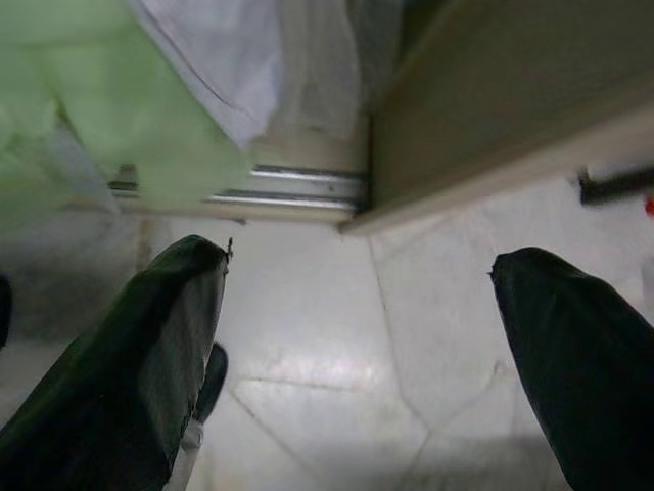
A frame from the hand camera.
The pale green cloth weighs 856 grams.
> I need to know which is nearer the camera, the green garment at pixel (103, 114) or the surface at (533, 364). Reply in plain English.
The nearer one is the surface at (533, 364).
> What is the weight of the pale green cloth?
856 grams
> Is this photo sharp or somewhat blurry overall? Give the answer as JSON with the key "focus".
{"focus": "somewhat blurry"}
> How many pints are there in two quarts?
Four pints
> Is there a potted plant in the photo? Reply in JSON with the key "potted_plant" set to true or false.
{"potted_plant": false}
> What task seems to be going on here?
The gripper seems to be moving near some hanging cloth, perhaps to handle it or the cabinet it hangs in.
